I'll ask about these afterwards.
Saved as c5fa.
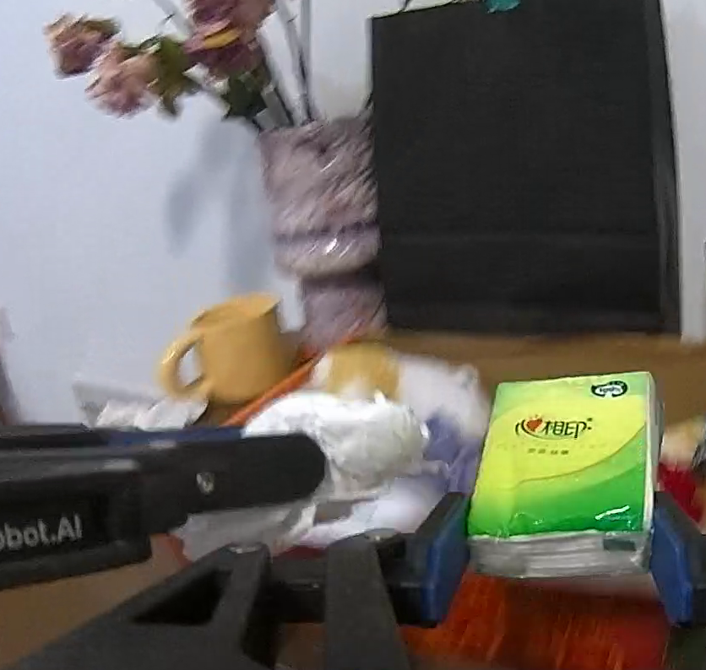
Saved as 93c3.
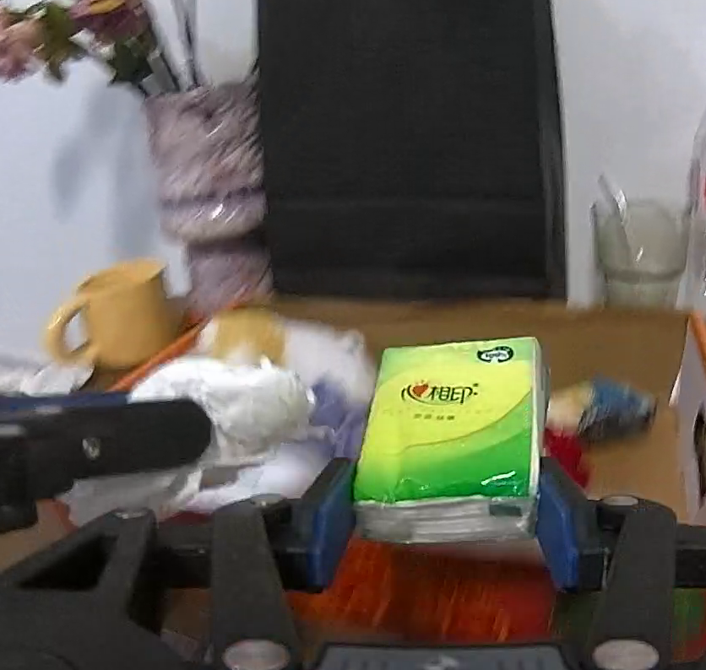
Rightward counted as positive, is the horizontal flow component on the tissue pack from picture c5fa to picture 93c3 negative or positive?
Negative
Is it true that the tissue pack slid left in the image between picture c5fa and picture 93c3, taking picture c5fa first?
Yes
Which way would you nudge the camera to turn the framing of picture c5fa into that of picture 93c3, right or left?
Right
